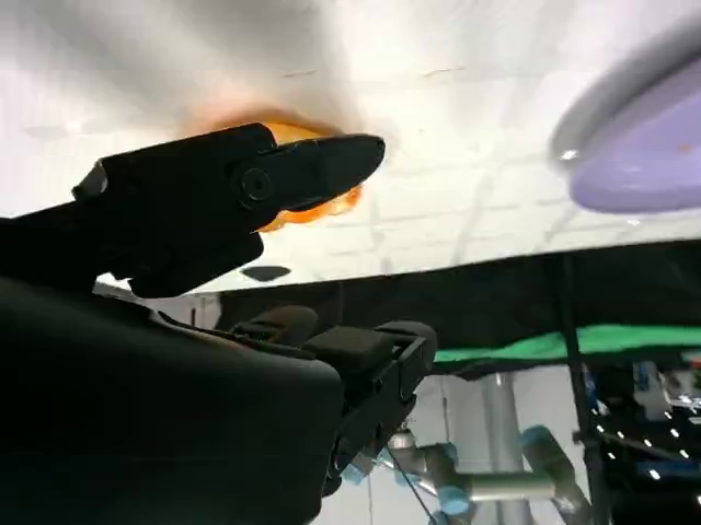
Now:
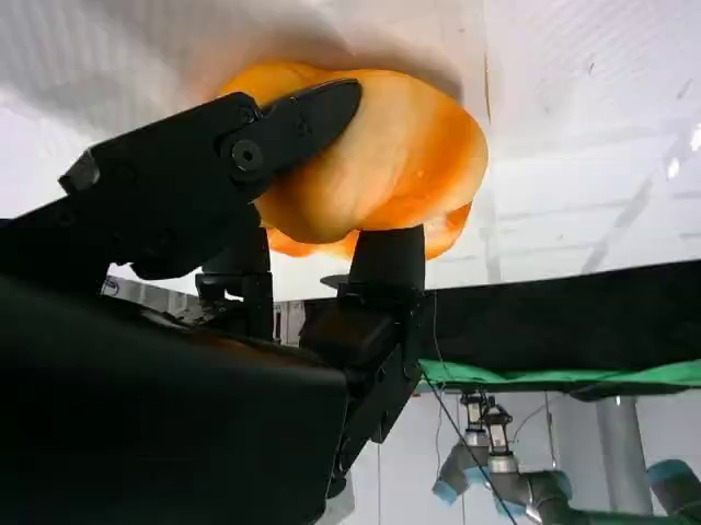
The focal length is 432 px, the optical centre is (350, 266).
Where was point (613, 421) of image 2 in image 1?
[495, 399]
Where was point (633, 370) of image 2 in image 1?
[499, 346]
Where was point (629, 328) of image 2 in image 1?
[495, 312]
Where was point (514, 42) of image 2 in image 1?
[375, 118]
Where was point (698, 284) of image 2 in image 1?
[543, 276]
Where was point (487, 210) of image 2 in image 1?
[373, 214]
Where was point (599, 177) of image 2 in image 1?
[443, 194]
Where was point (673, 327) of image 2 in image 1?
[526, 310]
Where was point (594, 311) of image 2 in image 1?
[469, 299]
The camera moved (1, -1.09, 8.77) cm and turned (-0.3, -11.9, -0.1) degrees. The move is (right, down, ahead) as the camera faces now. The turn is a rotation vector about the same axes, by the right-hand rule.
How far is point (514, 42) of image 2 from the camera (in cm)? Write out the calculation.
Same point in image 1: (375, 118)
Lens distortion: small
Corrected for the turn = (375, 118) rotated by (0.3, 11.9, 0.1) degrees = (468, 110)
Shift in y = 110 - 42 = 68 px
Pixels from centre = 110 - 266 = -156 px
Depth = (focal length * move down - pixels from centre * move ahead) / shift = (432 * (-1.09) - (-156) * 8.77) / 68 = (-470.88 - (-1368.12)) / 68 = 897.24 / 68 = 13.2 cm
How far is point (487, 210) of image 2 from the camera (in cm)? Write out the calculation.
Same point in image 1: (373, 214)
Lens distortion: small
Corrected for the turn = (373, 214) rotated by (0.3, 11.9, 0.1) degrees = (465, 210)
Shift in x = 465 - 487 = -22 px
Pixels from centre = 465 - 350 = 115 px
Depth = (focal length * move right - pixels from centre * move ahead) / shift = (432 * 1 - 115 * 8.77) / (-22) = (432 - 1008.55) / (-22) = -576.55 / (-22) = 26.2 cm
